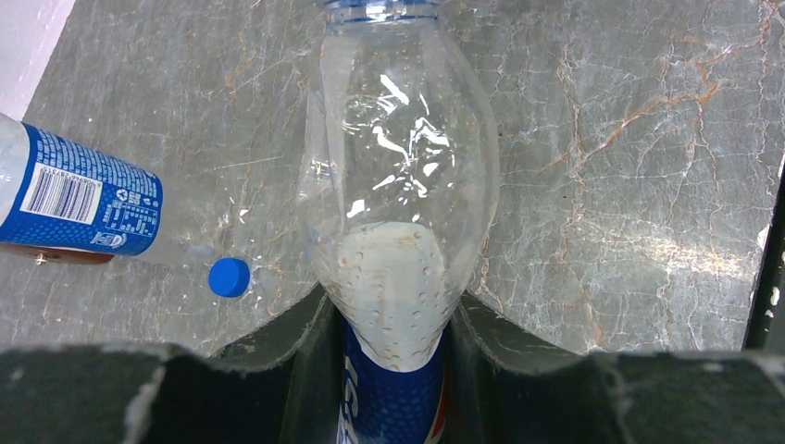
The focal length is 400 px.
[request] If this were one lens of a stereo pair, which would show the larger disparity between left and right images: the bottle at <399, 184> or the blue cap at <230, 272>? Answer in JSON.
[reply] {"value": "the bottle"}
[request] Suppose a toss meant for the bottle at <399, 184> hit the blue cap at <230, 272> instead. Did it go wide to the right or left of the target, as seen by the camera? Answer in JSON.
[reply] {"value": "left"}
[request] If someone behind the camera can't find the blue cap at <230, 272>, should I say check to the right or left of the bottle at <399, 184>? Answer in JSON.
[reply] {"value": "left"}
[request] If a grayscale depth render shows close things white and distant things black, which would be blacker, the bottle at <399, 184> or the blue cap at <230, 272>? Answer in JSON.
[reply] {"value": "the blue cap"}
